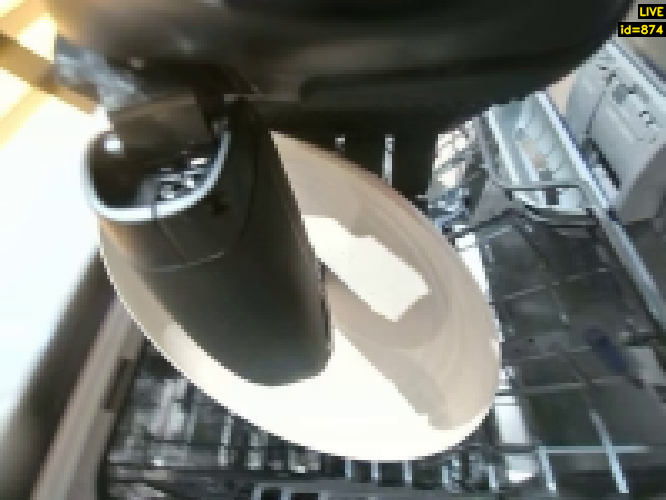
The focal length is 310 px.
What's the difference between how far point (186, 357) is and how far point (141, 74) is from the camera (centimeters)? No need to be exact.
15cm
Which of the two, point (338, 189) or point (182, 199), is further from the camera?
point (338, 189)
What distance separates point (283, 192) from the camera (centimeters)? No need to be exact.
6cm
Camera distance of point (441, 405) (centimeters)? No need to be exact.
16cm
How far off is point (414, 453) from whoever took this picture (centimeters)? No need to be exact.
17cm
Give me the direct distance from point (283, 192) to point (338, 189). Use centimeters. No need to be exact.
5cm
